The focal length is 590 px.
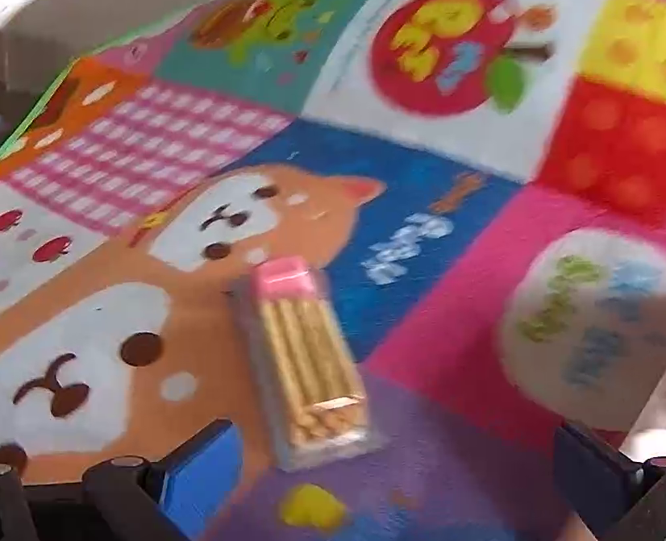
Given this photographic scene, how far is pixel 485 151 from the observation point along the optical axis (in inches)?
15.94

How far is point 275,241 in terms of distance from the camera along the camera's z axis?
340mm

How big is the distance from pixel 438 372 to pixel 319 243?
0.360ft

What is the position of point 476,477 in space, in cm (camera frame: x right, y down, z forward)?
(5.5, 8.1, 21.9)

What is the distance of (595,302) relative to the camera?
0.291 metres

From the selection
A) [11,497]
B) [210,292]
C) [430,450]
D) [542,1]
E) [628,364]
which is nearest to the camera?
[11,497]

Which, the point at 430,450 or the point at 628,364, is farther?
the point at 628,364

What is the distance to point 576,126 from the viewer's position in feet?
1.242

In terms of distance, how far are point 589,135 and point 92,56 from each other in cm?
53.5

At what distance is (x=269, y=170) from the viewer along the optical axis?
0.413 meters

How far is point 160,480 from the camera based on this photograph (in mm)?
98

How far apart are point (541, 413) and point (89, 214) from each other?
328 millimetres

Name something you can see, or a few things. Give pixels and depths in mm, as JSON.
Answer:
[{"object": "play mat", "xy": [627, 145], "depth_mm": 360}, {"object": "pencil case", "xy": [304, 359], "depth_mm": 241}]

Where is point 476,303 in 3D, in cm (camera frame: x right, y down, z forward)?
(7.2, 1.7, 29.5)

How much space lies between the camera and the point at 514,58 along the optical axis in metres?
0.408

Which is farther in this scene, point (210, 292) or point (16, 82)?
point (16, 82)

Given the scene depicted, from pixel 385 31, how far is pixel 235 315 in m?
0.291

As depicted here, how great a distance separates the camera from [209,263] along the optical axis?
33.0cm
